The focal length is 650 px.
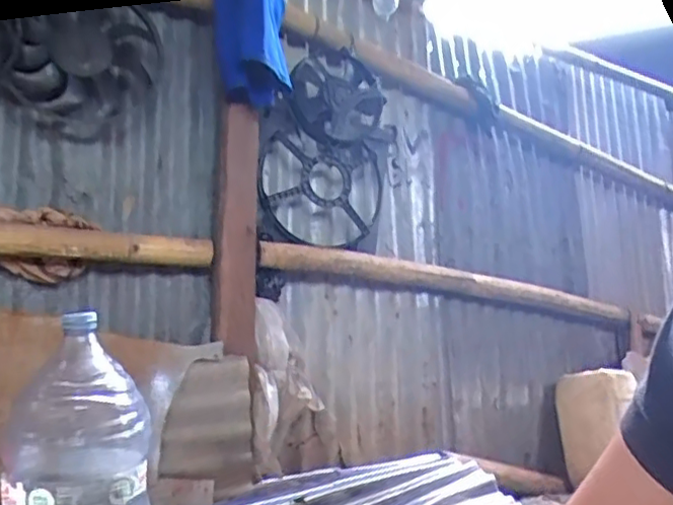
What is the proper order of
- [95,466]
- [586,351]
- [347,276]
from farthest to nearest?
[586,351]
[347,276]
[95,466]

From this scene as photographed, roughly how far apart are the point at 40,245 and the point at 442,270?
118.2 cm

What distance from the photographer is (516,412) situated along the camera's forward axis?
2145 millimetres

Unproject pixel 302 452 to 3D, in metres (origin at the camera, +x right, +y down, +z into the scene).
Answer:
(-0.098, 0.576, 1.884)

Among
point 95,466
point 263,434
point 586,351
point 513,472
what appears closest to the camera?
point 95,466

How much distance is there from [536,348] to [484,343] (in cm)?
22.6

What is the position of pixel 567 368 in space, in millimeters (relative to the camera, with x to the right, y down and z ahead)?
(793, 399, 2252)

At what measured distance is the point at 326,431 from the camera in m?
1.89

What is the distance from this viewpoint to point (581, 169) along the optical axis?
8.184 feet

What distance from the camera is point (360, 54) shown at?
5.972ft

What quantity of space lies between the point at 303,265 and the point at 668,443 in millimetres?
1499

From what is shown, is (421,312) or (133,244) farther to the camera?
(421,312)

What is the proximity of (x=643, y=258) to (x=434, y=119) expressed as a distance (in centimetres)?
110.5

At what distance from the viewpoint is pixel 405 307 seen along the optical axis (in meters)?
1.99

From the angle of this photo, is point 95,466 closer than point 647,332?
Yes

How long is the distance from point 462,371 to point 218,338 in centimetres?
80.0

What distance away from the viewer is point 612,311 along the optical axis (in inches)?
95.89

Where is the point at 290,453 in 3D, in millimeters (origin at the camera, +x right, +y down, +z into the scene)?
(-131, 570, 1856)

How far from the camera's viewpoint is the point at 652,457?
319 millimetres

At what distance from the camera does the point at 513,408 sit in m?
2.11

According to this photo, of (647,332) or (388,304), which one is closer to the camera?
(388,304)

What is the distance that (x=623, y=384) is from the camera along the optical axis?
210.3 centimetres

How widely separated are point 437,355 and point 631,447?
1.72 metres
